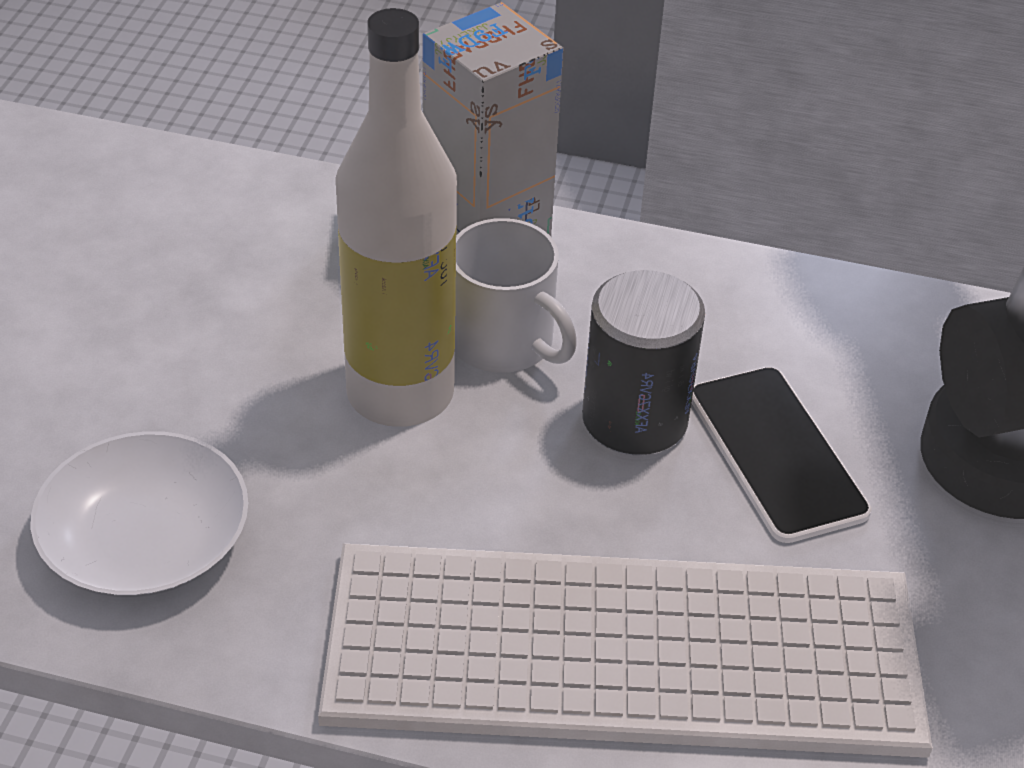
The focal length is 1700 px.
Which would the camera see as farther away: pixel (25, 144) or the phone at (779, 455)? Pixel (25, 144).
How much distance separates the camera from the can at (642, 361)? Around 1.090 m.
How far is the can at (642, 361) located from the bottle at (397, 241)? Around 0.176 m.
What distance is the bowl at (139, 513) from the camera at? Around 1.102 m.
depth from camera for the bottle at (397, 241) Around 1.052 m.
